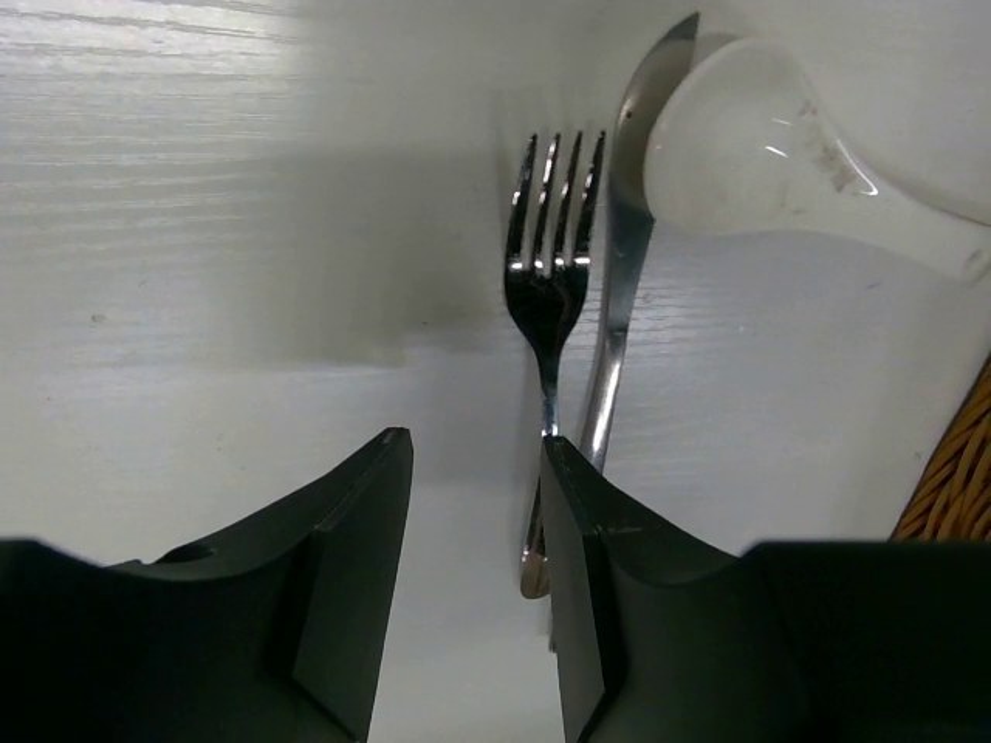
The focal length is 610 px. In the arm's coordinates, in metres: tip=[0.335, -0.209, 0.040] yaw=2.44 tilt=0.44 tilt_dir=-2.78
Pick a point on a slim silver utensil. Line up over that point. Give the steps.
Slim silver utensil: pixel (666, 65)
Spot straight below the gripper: (453, 390)
Gap right in the picture ≈ 0.051 m
Gap up in the picture ≈ 0.082 m
Picture right, in the arm's axes = (cos(yaw), sin(yaw)) = (cos(2.44), sin(2.44)) = (-0.764, 0.645)
Picture up, in the arm's axes = (-sin(yaw), cos(yaw)) = (-0.645, -0.764)
Move = gap right × picture right + gap up × picture up = 0.051 × (-0.764, 0.645) + 0.082 × (-0.645, -0.764) = (-0.092, -0.030) m
Goal = tip + move = (0.335, -0.209) + (-0.092, -0.030) = (0.243, -0.239) m
Length of the move = √((-0.092)² + (-0.030)²) = 0.097 m
Lined up before the move (within 0.02 m)? 0.097 ≥ 0.02, so no
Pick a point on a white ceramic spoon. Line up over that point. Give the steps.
White ceramic spoon: pixel (745, 154)
Spot straight below the gripper: (453, 390)
Gap right in the picture ≈ 0.067 m
Gap up in the picture ≈ 0.065 m
Picture right, in the arm's axes = (cos(yaw), sin(yaw)) = (cos(2.44), sin(2.44)) = (-0.764, 0.645)
Picture up, in the arm's axes = (-sin(yaw), cos(yaw)) = (-0.645, -0.764)
Move = gap right × picture right + gap up × picture up = 0.067 × (-0.764, 0.645) + 0.065 × (-0.645, -0.764) = (-0.093, -0.006) m
Goal = tip + move = (0.335, -0.209) + (-0.093, -0.006) = (0.242, -0.215) m
Length of the move = √((-0.093)² + (-0.006)²) = 0.093 m
Lined up before the move (within 0.02 m)? 0.093 ≥ 0.02, so no
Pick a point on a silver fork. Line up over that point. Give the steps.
Silver fork: pixel (545, 290)
Spot straight below the gripper: (453, 390)
Gap right in the picture ≈ 0.025 m
Gap up in the picture ≈ 0.029 m
Picture right, in the arm's axes = (cos(yaw), sin(yaw)) = (cos(2.44), sin(2.44)) = (-0.764, 0.645)
Picture up, in the arm's axes = (-sin(yaw), cos(yaw)) = (-0.645, -0.764)
Move = gap right × picture right + gap up × picture up = 0.025 × (-0.764, 0.645) + 0.029 × (-0.645, -0.764) = (-0.038, -0.006) m
Goal = tip + move = (0.335, -0.209) + (-0.038, -0.006) = (0.297, -0.215) m
Length of the move = √((-0.038)² + (-0.006)²) = 0.038 m
Lined up before the move (within 0.02 m)? 0.038 ≥ 0.02, so no
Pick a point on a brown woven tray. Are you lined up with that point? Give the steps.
Brown woven tray: pixel (951, 502)
Spot straight below the gripper: (453, 390)
Gap right in the picture ≈ 0.182 m
Gap up in the picture ≈ -0.060 m
Picture right, in the arm's axes = (cos(yaw), sin(yaw)) = (cos(2.44), sin(2.44)) = (-0.764, 0.645)
Picture up, in the arm's axes = (-sin(yaw), cos(yaw)) = (-0.645, -0.764)
Move = gap right × picture right + gap up × picture up = 0.182 × (-0.764, 0.645) + (-0.060) × (-0.645, -0.764) = (-0.100, 0.163) m
Goal = tip + move = (0.335, -0.209) + (-0.100, 0.163) = (0.235, -0.046) m
Length of the move = √((-0.100)² + 0.163²) = 0.191 m
Lined up (within 0.02 m)? 0.191 ≥ 0.02, so no
